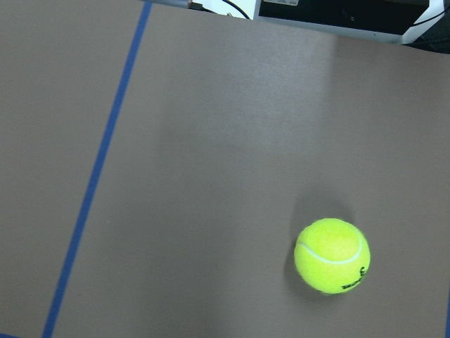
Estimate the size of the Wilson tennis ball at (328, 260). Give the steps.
True size: about 6.7 cm
Edge pixels: (315, 288), (348, 222)
Size in the image = sqrt((348 - 315)^2 + (288 - 222)^2) = 74 px
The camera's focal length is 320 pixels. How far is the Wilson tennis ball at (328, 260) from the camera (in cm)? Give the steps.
Distance = focal length * true size / size in the image = 320 * 6.7 / 74 = 29.0 cm
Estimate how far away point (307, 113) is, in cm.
37.4
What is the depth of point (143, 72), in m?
0.383
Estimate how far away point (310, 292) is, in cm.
34.0
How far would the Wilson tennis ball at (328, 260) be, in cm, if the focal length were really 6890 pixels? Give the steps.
Distance = focal length * true size / size in the image = 6890 * 6.7 / 74 = 623.8 cm
